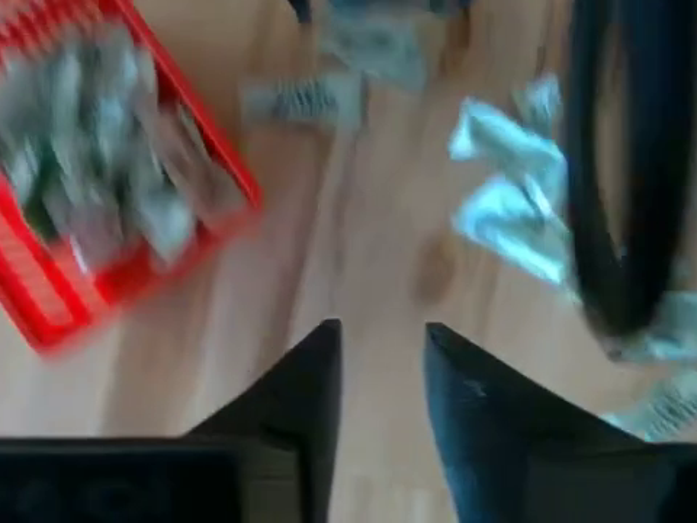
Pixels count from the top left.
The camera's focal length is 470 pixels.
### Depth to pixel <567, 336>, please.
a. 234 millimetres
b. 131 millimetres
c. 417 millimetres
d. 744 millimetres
a

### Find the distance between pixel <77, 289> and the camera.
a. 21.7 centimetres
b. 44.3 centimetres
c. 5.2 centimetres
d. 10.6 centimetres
a

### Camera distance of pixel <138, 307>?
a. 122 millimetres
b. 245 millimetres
b

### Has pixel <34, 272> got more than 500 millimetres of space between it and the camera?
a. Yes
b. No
b

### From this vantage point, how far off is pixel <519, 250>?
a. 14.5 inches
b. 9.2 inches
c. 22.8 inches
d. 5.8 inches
b

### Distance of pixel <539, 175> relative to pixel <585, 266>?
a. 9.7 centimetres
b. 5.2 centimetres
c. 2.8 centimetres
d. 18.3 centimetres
b

